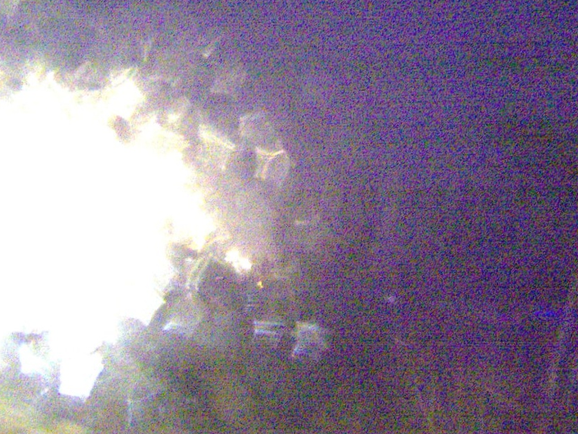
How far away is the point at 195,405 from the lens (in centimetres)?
2257

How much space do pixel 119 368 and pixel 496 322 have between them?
12.1 metres

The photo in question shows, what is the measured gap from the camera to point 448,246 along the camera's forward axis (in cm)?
3816

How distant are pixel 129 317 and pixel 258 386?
23.5 ft

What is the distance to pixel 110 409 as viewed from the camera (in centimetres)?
1664

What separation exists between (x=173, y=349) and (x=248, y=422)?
258 inches

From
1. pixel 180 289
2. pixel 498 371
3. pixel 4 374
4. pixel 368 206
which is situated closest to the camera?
pixel 4 374

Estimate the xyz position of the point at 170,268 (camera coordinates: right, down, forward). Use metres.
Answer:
(-5.17, 2.19, 29.62)

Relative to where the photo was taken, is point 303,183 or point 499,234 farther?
point 303,183

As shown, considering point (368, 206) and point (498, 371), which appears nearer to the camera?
point (498, 371)

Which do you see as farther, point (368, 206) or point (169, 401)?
point (368, 206)

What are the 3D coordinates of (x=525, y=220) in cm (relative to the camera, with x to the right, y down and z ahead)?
(1306, 22, 3808)

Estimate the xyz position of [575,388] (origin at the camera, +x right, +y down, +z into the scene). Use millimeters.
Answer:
(10000, 5743, 23367)

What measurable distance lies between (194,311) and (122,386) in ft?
29.5

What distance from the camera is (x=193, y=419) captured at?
19446mm

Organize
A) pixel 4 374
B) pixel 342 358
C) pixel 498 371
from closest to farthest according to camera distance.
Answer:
pixel 4 374 → pixel 498 371 → pixel 342 358

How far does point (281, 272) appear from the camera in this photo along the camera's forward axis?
40.0 m

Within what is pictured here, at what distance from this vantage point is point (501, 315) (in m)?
21.6

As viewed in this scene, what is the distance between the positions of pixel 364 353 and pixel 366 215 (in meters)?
44.1

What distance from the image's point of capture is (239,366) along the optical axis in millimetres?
28799

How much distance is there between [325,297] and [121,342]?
18.0 m

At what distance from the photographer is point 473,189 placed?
39.5 metres

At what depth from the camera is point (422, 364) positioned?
22.7m
